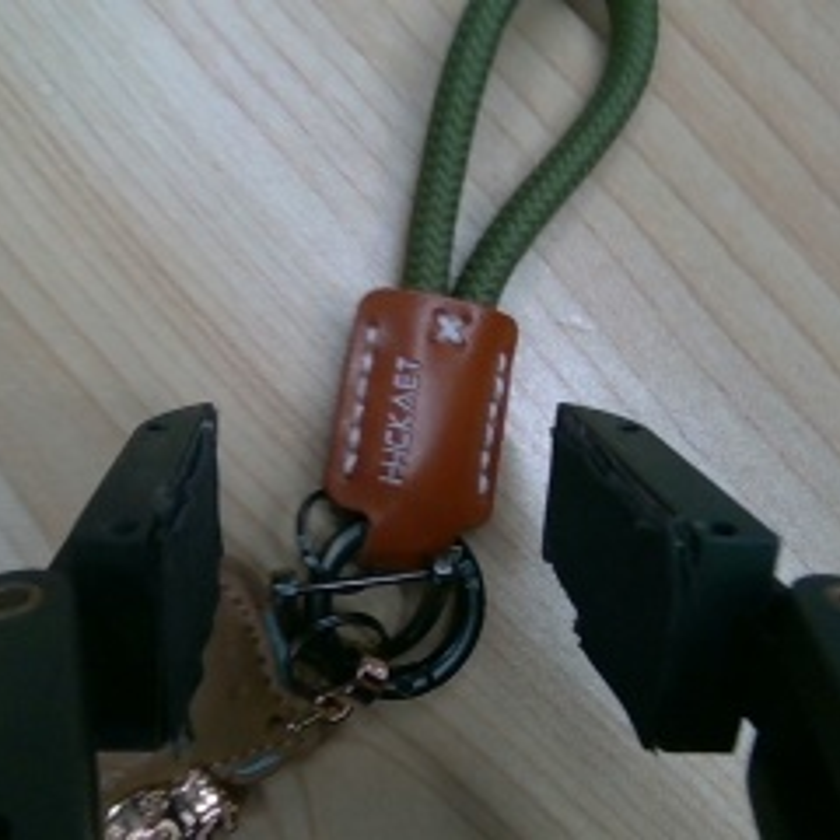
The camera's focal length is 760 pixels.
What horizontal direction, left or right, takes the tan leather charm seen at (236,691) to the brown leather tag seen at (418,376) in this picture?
right
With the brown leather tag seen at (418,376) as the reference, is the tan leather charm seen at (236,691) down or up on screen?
down
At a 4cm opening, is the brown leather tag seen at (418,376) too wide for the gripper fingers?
no
